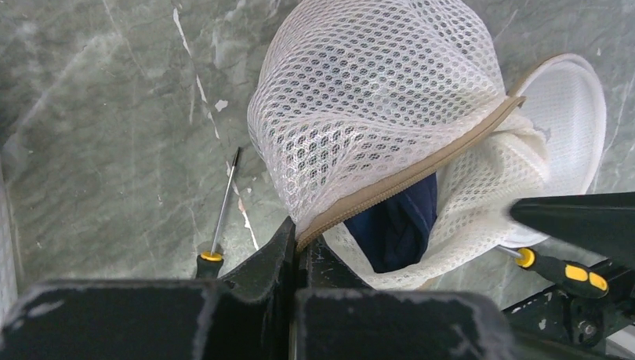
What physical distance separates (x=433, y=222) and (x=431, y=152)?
0.09 metres

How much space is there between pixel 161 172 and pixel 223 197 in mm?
43

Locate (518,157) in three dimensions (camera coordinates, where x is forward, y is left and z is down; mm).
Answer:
(194, -116, -13)

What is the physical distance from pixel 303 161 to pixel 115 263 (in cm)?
17.3

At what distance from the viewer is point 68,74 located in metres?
0.20

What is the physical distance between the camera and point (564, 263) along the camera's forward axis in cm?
31.1

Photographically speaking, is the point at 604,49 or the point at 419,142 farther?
the point at 604,49

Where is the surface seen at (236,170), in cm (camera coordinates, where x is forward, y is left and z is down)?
(23.4, 5.6, -0.6)

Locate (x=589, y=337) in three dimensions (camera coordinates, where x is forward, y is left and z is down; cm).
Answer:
(35.1, -28.7, 16.6)

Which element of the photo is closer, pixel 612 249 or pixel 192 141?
pixel 612 249

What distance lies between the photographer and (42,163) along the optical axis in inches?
7.92

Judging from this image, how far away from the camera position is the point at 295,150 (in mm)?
129

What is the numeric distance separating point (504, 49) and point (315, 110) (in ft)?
0.72

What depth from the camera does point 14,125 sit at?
7.65 inches

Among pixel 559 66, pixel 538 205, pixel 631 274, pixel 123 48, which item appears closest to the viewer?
pixel 538 205

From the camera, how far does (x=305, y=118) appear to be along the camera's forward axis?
13.5 centimetres

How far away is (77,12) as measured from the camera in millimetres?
193

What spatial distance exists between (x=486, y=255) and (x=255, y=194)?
21.8 cm

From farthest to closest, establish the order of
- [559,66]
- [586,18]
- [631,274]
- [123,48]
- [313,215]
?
[631,274]
[586,18]
[559,66]
[123,48]
[313,215]

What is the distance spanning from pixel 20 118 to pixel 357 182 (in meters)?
0.20

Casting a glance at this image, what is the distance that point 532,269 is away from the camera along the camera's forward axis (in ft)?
1.01

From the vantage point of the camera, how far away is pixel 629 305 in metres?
0.35
